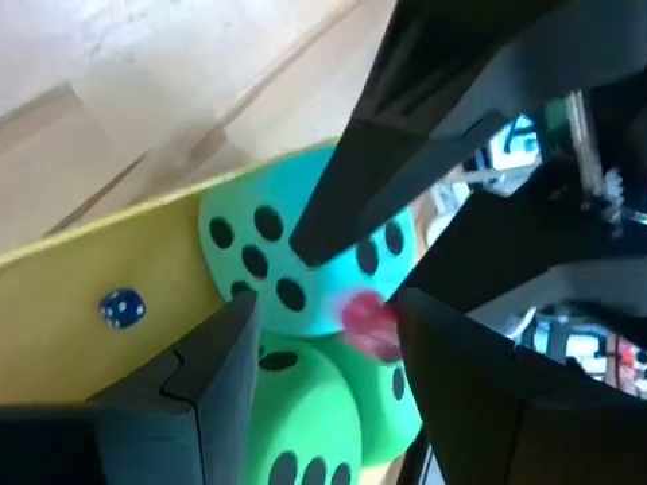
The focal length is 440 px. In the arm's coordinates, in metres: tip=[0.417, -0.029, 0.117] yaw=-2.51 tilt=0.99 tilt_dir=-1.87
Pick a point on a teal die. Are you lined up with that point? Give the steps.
Teal die: at (252, 206)
Going straight down, the gripper lands at: (92, 315)
Error right in the picture ≈ 0.042 m
Error up in the picture ≈ 0.047 m
Picture right, in the arm's axes = (cos(yaw), sin(yaw)) = (cos(-2.51), sin(-2.51)) = (-0.807, -0.590)
Picture up, in the arm's axes = (-sin(yaw), cos(yaw)) = (0.590, -0.807)
Move = error right × picture right + error up × picture up = 0.042 × (-0.807, -0.590) + 0.047 × (0.590, -0.807) = (-0.006, -0.063) m
Target = tip + move = (0.417, -0.029) + (-0.006, -0.063) = (0.411, -0.092) m
Distance to move = √((-0.006)² + (-0.063)²) = 0.063 m
Lined up (within 0.02 m)? 0.063 ≥ 0.02, so no
